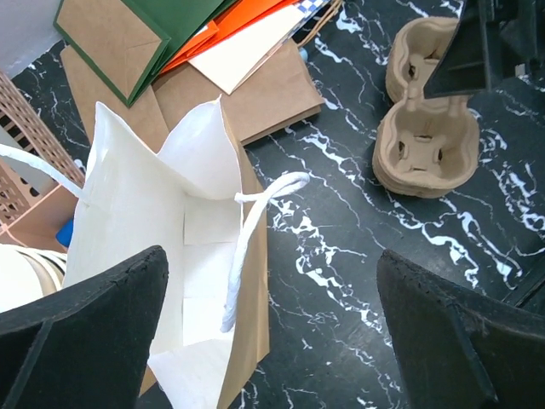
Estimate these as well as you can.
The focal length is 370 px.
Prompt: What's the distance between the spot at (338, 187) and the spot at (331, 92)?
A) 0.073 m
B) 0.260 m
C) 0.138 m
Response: C) 0.138 m

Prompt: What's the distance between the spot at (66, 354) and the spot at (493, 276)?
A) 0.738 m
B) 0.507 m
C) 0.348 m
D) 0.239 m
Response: B) 0.507 m

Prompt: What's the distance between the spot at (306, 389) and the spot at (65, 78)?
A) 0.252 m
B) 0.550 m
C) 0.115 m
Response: B) 0.550 m

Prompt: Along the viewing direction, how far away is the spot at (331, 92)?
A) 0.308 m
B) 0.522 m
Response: B) 0.522 m

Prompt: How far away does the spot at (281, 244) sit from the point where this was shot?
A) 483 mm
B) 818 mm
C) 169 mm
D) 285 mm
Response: A) 483 mm

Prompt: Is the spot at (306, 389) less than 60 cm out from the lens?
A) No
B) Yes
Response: B) Yes

